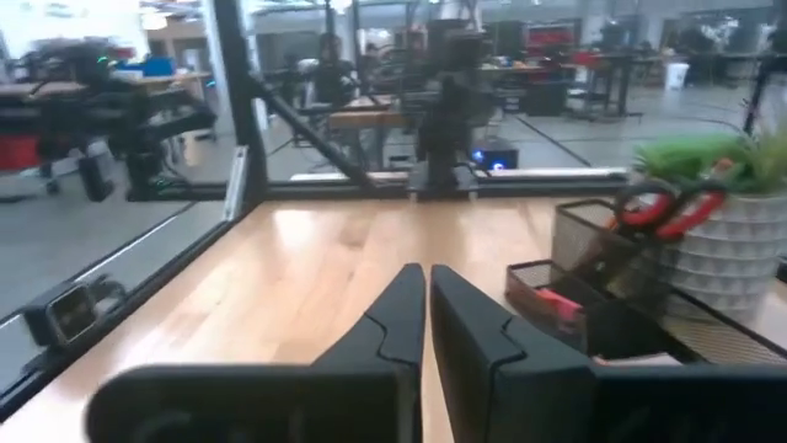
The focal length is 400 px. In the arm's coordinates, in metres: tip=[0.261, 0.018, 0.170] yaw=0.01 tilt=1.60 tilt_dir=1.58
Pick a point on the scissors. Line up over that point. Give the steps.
Scissors: at (665, 206)
Spot straight below the gripper: below the picture
Gap right in the picture ≈ 0.187 m
Gap up in the picture ≈ 0.180 m
Picture right, in the arm's axes = (cos(yaw), sin(yaw)) = (cos(0.01), sin(0.01)) = (1.000, 0.010)
Picture up, in the arm's axes = (-sin(yaw), cos(yaw)) = (-0.010, 1.000)
Move = gap right · picture right + gap up · picture up = 0.187 · (1.000, 0.010) + 0.180 · (-0.010, 1.000) = (0.185, 0.182) m
Target = tip + move = (0.261, 0.018) + (0.185, 0.182) = (0.446, 0.200) m
Distance to move = √(0.185² + 0.182²) = 0.260 m
Lined up before the move (within 0.02 m)? 0.260 ≥ 0.02, so no
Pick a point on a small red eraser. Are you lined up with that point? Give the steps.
Small red eraser: at (556, 305)
Spot straight below the gripper: below the picture
Gap right in the picture ≈ 0.130 m
Gap up in the picture ≈ 0.226 m
Picture right, in the arm's axes = (cos(yaw), sin(yaw)) = (cos(0.01), sin(0.01)) = (1.000, 0.010)
Picture up, in the arm's axes = (-sin(yaw), cos(yaw)) = (-0.010, 1.000)
Move = gap right · picture right + gap up · picture up = 0.130 · (1.000, 0.010) + 0.226 · (-0.010, 1.000) = (0.128, 0.227) m
Target = tip + move = (0.261, 0.018) + (0.128, 0.227) = (0.389, 0.245) m
Distance to move = √(0.128² + 0.227²) = 0.261 m
Lined up (within 0.02 m)? 0.261 ≥ 0.02, so no
